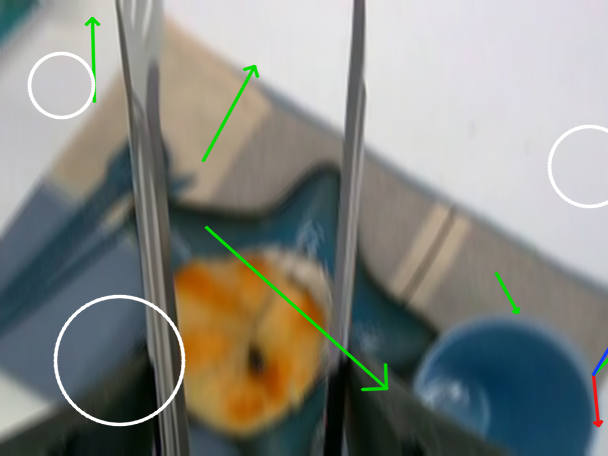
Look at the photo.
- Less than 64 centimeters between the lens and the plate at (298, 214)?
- yes
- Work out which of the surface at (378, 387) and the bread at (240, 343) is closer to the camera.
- the surface at (378, 387)
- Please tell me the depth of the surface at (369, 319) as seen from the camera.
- about 39.3 centimeters
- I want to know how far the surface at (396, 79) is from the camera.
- about 47.5 centimeters
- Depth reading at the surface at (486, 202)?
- about 45.2 centimeters
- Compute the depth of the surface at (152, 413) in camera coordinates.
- about 11.7 centimeters
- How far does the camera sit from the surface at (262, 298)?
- about 36.2 centimeters
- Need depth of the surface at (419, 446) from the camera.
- about 8.4 centimeters
